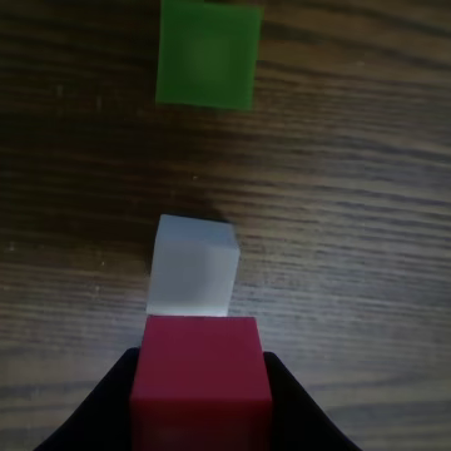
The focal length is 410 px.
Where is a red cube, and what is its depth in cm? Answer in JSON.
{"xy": [199, 401], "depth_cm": 7.3}
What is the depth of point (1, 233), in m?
0.145
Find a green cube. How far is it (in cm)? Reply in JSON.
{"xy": [208, 30], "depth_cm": 10.5}
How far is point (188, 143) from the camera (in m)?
0.138
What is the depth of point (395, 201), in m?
0.146
